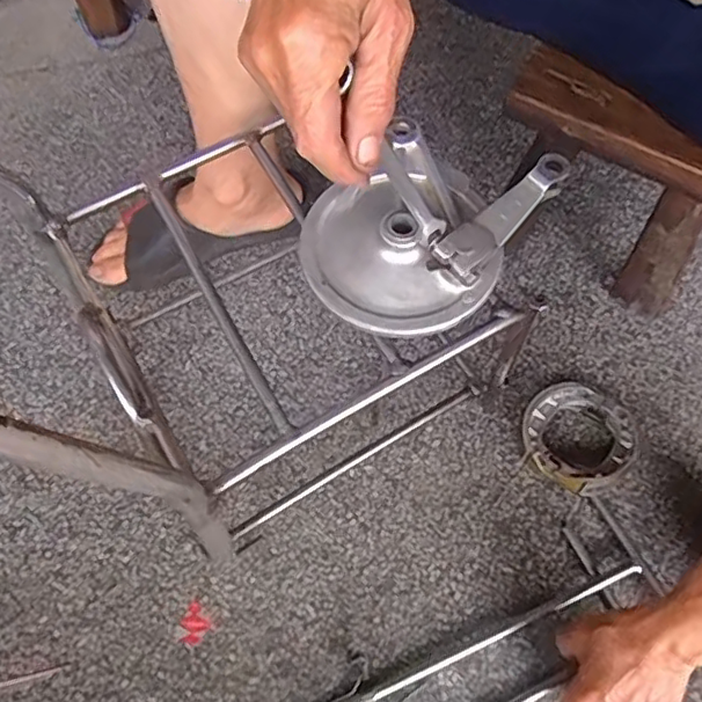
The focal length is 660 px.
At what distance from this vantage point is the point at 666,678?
0.45m

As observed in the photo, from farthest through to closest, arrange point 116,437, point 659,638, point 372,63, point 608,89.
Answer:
point 116,437 > point 608,89 > point 659,638 > point 372,63

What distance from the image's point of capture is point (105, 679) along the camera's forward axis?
21.02 inches

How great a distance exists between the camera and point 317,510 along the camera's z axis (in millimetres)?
591

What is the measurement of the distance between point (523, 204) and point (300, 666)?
40.0cm

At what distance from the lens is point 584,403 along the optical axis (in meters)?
0.61

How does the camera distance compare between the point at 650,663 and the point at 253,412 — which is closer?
the point at 650,663

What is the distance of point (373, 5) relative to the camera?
0.889 ft

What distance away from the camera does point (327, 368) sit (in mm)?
652

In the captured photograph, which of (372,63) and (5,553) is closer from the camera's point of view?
(372,63)

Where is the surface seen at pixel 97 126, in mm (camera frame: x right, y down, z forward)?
(-306, -271, 793)

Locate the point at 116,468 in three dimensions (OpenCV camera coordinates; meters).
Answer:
(-0.107, 0.054, 0.299)

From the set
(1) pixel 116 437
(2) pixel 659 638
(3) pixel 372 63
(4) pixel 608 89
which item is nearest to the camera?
(3) pixel 372 63

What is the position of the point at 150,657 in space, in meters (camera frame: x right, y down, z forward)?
(-0.166, 0.253, 0.540)

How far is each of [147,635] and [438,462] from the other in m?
0.29

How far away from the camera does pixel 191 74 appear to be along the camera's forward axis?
19.70 inches

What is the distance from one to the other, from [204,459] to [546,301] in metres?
0.38

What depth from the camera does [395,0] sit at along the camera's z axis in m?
0.27

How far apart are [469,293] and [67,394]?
0.42 m

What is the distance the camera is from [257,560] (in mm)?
573

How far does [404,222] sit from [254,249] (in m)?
0.32

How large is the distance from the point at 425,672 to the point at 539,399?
260 millimetres

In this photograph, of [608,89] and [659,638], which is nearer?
[659,638]
